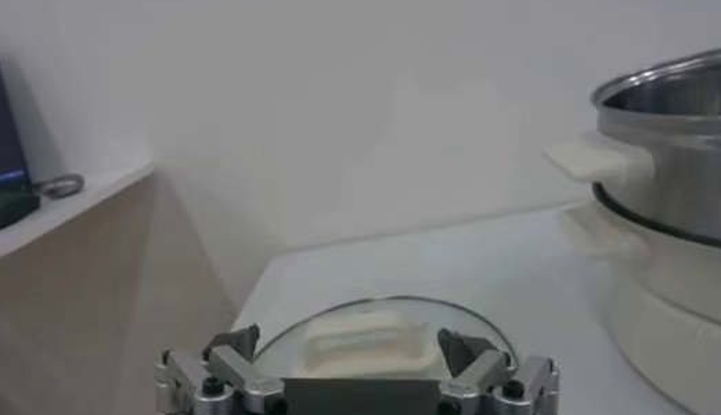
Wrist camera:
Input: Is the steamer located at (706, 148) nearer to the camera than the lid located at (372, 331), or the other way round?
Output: the steamer
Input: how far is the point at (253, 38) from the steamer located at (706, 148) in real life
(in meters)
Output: approximately 0.622 meters
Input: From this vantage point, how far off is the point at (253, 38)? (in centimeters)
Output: approximately 71.0 centimeters
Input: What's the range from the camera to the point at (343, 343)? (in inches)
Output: approximately 16.7 inches
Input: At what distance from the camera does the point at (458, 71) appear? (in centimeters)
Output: approximately 69.1 centimeters
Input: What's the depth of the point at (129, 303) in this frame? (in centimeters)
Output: approximately 89.5 centimeters
